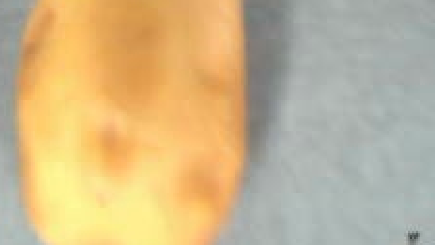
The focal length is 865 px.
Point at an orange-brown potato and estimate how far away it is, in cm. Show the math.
Pixel: (133, 102)
Edge pixels: (16, 105), (245, 105)
Size in the image = 245 - 16 = 229 px
Real size ≈ 6.2 cm
Distance = focal length * real size / size in the image = 865 * 6.2 / 229 = 23.4 cm
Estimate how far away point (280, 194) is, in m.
0.261
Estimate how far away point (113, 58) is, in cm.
22.1
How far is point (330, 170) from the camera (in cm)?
25.8
